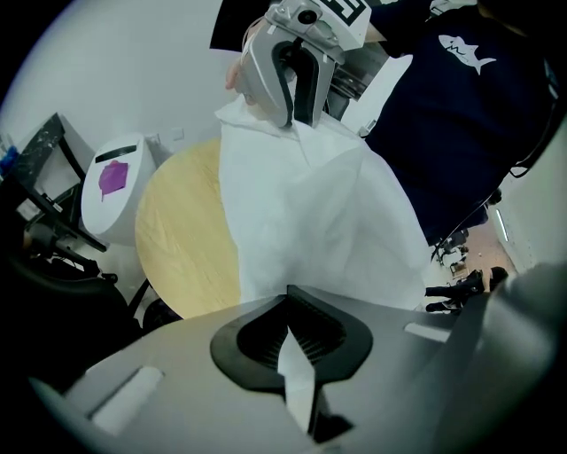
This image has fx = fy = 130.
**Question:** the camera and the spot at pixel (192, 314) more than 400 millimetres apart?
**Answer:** No.

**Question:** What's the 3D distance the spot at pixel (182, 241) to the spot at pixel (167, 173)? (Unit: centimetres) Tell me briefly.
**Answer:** Between the spot at pixel (182, 241) and the spot at pixel (167, 173), the distance is 19.5 centimetres.

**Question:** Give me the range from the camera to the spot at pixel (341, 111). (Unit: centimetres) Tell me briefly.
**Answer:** The spot at pixel (341, 111) sits 119.4 centimetres from the camera.

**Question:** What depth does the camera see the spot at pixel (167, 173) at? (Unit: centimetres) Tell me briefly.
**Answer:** The camera sees the spot at pixel (167, 173) at a depth of 26.0 centimetres.

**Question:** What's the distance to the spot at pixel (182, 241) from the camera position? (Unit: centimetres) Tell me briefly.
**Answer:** The distance between the lens and the spot at pixel (182, 241) is 21.4 centimetres.

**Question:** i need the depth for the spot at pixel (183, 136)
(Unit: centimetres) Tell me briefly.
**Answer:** The estimated depth of the spot at pixel (183, 136) from the camera is 76.3 centimetres.

